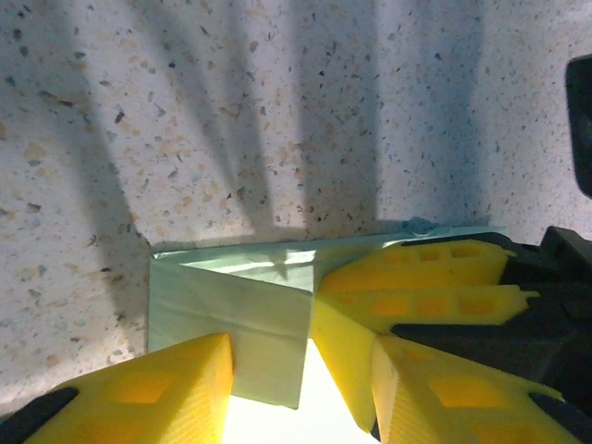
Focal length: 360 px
Q1. Kindly provide the distance between the spot at pixel <543, 294> and the spot at pixel <240, 395>.
A: 15.8 centimeters
B: 8.3 centimeters
A1. B

Q2. Guess how far the spot at pixel <516, 96> is from the lens.
A: 30.7 centimeters
B: 11.6 centimeters
C: 18.9 centimeters
D: 7.1 centimeters
A2. C

Q3. How far apart are the spot at pixel <40, 302> and the spot at pixel <28, 154> in real space, point to point?
A: 1.6 centimeters
B: 3.4 centimeters
A3. B

Q4. how far apart the spot at pixel <516, 96> and the spot at pixel <151, 72>
A: 8.7 centimeters
B: 18.5 centimeters
A4. B

